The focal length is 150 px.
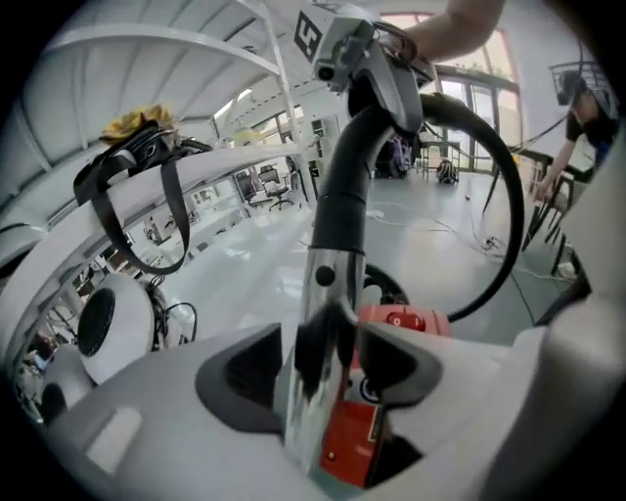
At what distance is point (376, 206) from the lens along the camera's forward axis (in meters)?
1.654

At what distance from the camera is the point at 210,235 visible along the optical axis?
2.872ft

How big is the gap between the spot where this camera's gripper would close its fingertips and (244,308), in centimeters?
38.3

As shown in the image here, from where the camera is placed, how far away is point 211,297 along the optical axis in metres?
0.418

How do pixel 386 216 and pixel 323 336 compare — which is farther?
pixel 386 216

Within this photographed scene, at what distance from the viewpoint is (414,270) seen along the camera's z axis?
0.777m

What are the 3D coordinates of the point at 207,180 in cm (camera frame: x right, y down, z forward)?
(-65.4, -41.8, 71.8)

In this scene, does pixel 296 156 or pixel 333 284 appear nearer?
pixel 333 284

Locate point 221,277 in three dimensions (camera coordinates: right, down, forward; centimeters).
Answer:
(-36.5, 10.5, 50.2)

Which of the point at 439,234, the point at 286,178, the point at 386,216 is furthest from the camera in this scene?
the point at 286,178

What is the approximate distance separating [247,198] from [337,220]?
478.6 cm

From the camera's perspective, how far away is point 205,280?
0.507 m

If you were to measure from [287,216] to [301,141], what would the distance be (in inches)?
16.78

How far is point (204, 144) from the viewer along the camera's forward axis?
0.260m

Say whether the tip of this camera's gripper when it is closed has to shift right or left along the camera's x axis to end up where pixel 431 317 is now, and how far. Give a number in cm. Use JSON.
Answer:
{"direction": "right", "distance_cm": 16.9}

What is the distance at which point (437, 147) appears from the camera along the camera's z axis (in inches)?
83.26

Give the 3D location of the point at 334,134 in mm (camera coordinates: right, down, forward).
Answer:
(380, -2595, 2803)

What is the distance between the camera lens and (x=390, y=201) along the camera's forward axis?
1.719 metres

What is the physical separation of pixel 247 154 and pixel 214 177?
53.2 centimetres

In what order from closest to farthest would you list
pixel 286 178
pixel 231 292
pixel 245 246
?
pixel 231 292 < pixel 245 246 < pixel 286 178

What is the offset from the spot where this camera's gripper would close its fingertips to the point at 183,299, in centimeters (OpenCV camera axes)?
(-51.5, 13.6, 32.1)

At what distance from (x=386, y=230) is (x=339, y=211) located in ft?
4.079

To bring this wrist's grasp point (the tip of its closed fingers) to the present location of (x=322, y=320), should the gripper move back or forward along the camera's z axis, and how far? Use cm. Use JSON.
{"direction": "back", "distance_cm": 2.2}

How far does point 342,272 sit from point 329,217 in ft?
0.123

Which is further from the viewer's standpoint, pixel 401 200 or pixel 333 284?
pixel 401 200

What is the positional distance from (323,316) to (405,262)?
0.933 meters

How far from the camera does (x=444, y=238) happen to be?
93.3 centimetres
